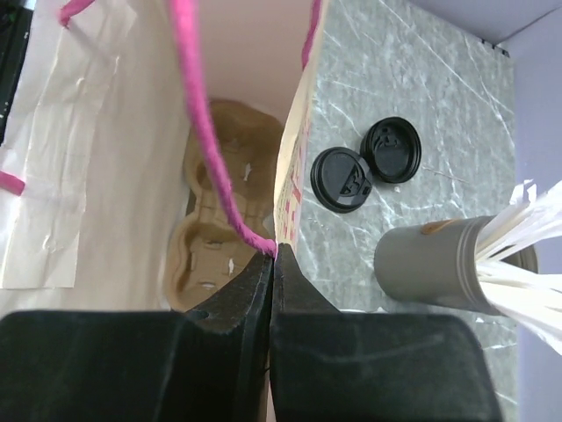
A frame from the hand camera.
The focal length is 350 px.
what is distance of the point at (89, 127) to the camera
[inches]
Somewhere near 14.1 in.
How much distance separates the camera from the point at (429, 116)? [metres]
The depth is 0.560 m.
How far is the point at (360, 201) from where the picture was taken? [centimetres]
Somewhere near 45.7 cm.
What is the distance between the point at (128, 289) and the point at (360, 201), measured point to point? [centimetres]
Approximately 29.4 cm.
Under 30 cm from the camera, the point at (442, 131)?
no
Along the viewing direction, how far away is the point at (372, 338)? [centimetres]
The depth is 3.2 cm.
